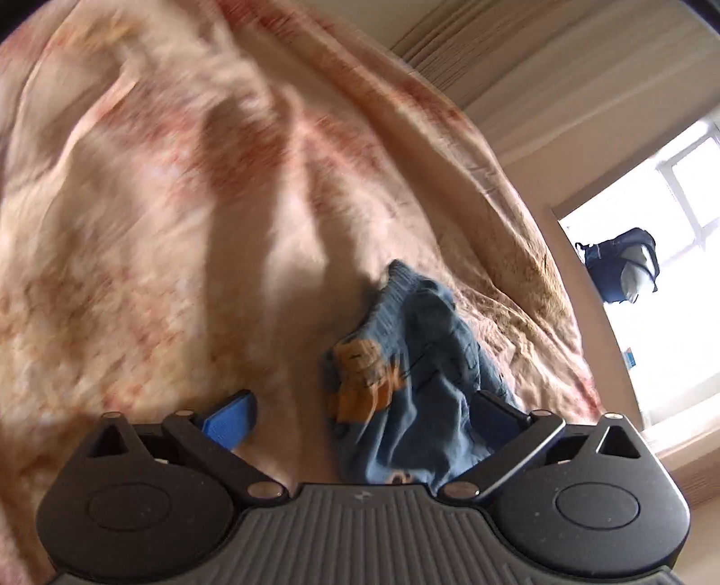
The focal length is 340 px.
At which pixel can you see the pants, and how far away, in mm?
(419, 374), 183 mm

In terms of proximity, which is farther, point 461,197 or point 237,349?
point 461,197

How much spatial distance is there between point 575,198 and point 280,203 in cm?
170.5

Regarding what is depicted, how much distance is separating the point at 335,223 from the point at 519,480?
191 mm

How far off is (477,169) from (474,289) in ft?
0.532

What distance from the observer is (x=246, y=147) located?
189 millimetres

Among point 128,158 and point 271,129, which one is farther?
point 271,129

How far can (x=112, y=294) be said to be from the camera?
107mm

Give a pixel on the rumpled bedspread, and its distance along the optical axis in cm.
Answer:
(180,203), 15.0 cm

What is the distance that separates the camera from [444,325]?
0.189 m

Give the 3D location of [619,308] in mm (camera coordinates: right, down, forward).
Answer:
(1622, -26, 1671)

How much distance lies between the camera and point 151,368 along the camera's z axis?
0.368 ft

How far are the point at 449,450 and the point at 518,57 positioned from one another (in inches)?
75.50

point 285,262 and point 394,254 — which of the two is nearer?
point 285,262

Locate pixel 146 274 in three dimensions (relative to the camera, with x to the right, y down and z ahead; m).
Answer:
(-0.095, -0.016, 0.122)

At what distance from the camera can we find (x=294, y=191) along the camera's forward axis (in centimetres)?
19.5

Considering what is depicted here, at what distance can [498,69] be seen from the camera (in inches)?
51.87

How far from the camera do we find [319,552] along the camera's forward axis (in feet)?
0.146

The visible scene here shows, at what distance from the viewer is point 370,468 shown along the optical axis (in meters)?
0.151
